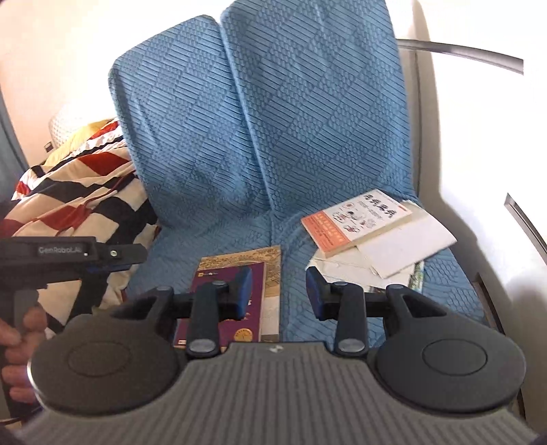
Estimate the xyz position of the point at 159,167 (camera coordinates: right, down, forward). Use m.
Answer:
(-0.309, -0.115, 0.611)

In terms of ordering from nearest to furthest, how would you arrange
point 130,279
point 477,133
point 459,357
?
point 459,357
point 477,133
point 130,279

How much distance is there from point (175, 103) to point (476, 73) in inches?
24.85

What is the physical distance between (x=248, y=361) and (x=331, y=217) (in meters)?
0.50

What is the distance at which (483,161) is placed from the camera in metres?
0.36

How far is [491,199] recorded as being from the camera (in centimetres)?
35.5

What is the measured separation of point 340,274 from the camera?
1.396ft

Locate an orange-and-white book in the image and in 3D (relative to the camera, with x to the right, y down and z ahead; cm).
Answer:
[359, 219], at (16.6, 1.7, 50.0)

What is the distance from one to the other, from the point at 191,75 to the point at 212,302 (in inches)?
21.73

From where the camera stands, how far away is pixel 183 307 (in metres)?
0.09

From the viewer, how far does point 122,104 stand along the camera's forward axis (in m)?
0.53

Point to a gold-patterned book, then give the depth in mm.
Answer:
(263, 257), 505 mm

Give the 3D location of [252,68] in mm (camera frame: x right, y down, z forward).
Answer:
(-50, -280, 446)

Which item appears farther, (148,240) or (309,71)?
(148,240)

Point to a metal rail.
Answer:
(458,52)

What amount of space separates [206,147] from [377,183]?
414 millimetres

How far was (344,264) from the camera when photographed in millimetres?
439

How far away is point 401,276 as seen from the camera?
1.254ft

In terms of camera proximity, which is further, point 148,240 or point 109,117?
point 109,117

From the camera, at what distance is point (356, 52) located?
0.42 metres
